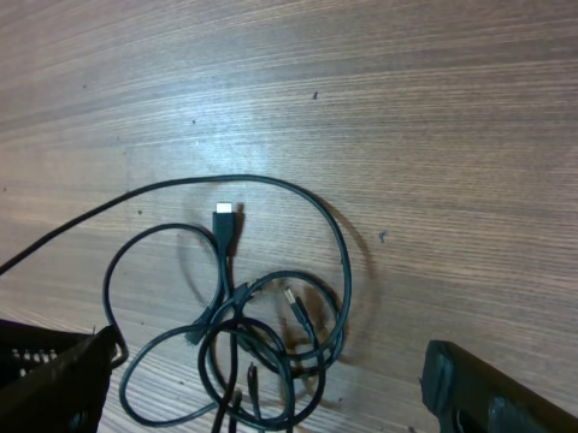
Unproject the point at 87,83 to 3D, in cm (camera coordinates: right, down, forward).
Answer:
(-23.5, -15.5, 44.2)

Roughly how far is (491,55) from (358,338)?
0.748ft

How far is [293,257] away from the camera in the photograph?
33.9 centimetres

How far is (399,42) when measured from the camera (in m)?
0.292

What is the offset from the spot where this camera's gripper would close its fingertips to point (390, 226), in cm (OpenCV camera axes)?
(8.2, -2.7, 20.7)

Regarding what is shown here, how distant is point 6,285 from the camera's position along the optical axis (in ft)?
1.759

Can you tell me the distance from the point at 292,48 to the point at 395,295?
8.62 inches

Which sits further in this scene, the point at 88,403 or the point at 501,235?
the point at 501,235

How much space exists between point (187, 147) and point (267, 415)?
266mm

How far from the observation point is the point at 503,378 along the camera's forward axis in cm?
7.4

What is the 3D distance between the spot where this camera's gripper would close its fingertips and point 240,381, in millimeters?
304

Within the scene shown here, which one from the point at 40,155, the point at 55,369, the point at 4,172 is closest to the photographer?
the point at 55,369

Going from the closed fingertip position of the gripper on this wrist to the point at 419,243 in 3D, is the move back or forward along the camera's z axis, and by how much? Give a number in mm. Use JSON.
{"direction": "forward", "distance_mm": 199}

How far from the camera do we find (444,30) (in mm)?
279

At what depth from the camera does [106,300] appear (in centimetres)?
44.4

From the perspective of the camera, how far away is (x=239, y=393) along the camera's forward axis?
1.213 ft

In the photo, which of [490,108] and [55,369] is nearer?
[55,369]

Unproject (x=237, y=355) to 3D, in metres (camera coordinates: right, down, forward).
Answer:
(-0.049, 0.132, 0.368)

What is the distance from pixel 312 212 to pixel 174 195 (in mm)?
152

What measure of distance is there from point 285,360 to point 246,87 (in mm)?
244

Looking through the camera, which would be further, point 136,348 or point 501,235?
point 136,348

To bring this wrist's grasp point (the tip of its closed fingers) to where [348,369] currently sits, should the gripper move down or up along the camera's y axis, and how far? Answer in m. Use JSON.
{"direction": "down", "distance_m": 0.091}

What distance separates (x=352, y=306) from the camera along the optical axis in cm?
31.8

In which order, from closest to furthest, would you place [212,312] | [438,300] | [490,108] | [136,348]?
[490,108], [438,300], [212,312], [136,348]

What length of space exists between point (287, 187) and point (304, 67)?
0.100 meters

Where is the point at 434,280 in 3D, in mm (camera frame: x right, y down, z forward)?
(106, 47, 291)

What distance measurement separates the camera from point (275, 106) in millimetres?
339
